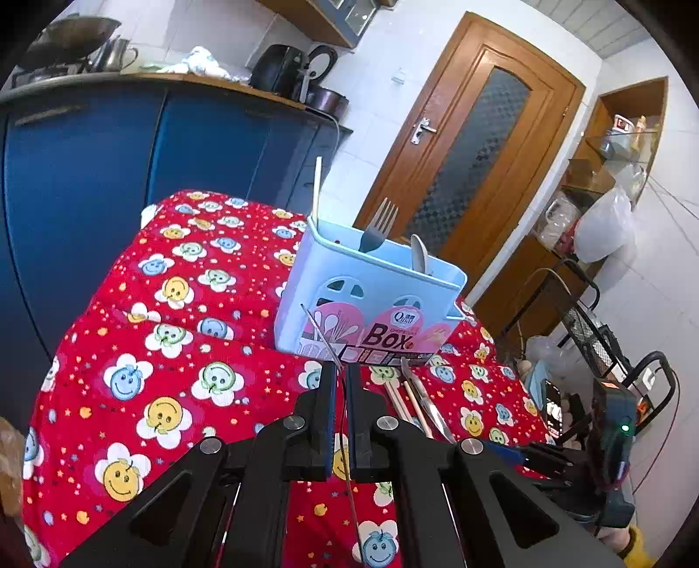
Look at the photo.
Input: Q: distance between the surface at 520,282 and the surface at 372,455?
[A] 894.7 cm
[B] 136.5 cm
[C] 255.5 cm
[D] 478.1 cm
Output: B
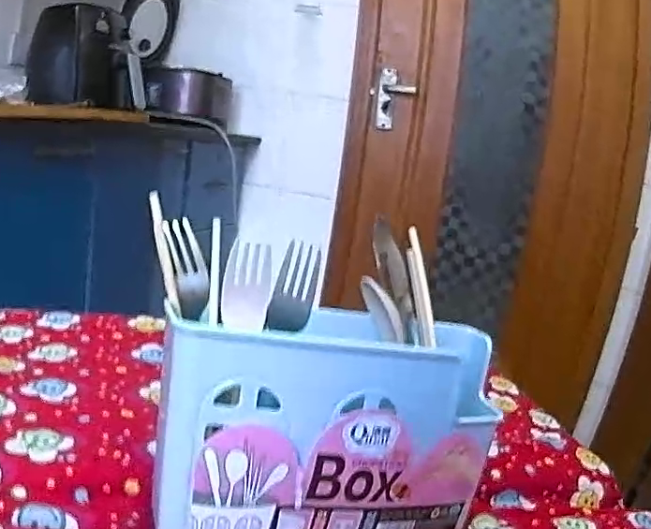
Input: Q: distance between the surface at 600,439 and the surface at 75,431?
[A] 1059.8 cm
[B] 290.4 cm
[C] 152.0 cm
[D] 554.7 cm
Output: C
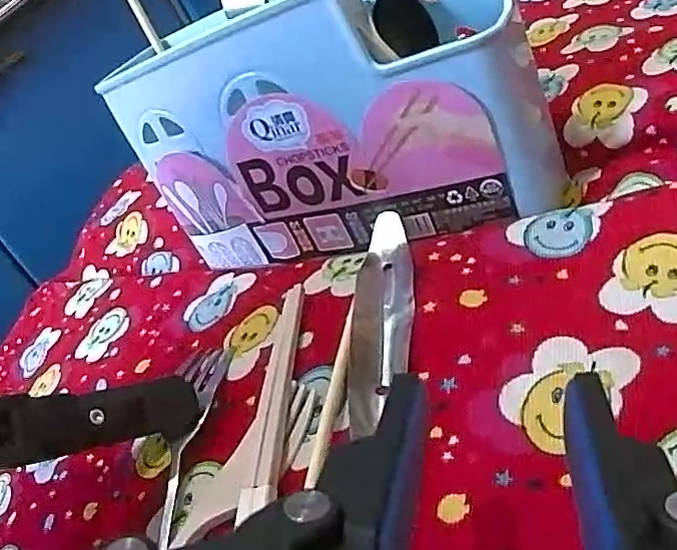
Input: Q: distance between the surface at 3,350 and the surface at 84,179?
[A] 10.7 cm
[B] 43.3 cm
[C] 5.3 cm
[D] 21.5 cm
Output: B
